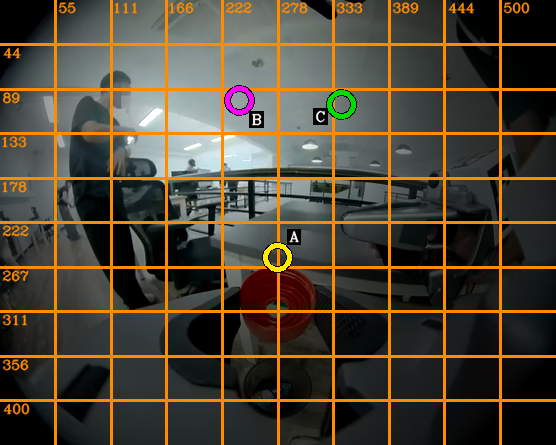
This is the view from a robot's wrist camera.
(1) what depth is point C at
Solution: around 3.0 m
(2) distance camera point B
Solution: around 2.4 m
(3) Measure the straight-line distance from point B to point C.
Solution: around 2.9 m
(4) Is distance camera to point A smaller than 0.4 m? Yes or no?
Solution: yes
